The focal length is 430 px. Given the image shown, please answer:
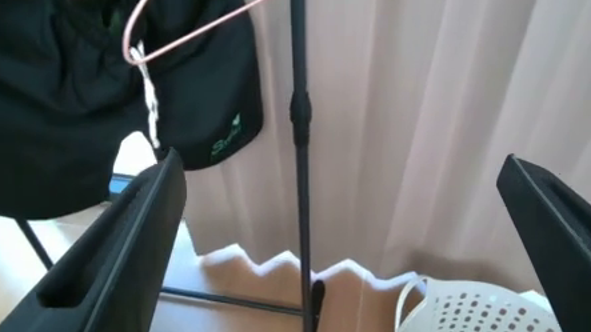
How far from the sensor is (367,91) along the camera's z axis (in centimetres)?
91.7

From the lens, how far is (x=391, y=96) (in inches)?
35.37

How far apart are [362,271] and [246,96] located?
0.786m

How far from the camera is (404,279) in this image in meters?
1.348

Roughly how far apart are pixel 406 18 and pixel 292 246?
82.1 cm

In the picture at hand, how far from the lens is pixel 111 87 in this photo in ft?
2.149

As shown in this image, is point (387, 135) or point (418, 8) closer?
point (418, 8)

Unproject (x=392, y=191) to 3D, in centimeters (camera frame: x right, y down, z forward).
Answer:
(24.1, 6.2, 105.6)

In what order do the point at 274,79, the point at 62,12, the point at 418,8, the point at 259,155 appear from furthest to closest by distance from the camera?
the point at 259,155, the point at 274,79, the point at 418,8, the point at 62,12

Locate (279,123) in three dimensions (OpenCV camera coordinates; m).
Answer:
(-0.034, -0.099, 1.024)

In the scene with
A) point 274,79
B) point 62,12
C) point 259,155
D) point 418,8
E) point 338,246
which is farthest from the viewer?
point 338,246

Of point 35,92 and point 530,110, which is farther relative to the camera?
point 530,110

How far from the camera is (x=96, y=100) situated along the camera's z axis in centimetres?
65.7

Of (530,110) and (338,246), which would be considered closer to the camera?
(530,110)

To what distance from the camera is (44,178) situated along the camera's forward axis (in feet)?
2.391

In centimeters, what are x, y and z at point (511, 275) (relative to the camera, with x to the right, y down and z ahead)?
(62.3, 31.4, 120.4)

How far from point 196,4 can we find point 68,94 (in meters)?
0.231

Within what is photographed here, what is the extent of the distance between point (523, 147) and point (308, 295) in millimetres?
580

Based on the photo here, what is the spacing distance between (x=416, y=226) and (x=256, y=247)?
48.5 centimetres

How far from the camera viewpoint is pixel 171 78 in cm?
72.1

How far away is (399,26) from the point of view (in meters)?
0.799

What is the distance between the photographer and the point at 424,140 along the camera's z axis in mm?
938

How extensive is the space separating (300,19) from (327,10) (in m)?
0.251
